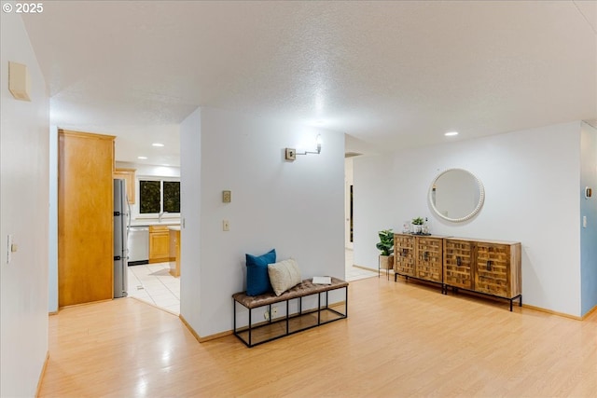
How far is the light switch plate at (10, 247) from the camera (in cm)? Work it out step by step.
Endpoints: (10, 235), (9, 263)
Real size: about 13.2 cm
Size in pixels = sqrt((10 - 9)^2 + (263 - 235)^2) = 28 px
Focal length: about 310 px
Distance = focal length * real size / size in pixels = 310 * 13.2 / 28 = 146.1 cm
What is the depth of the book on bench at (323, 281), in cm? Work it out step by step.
Endpoints: (312, 280), (331, 280)
Real size: about 22.9 cm
Size in pixels = 331 - 312 = 19 px
Distance = focal length * real size / size in pixels = 310 * 22.9 / 19 = 373.6 cm
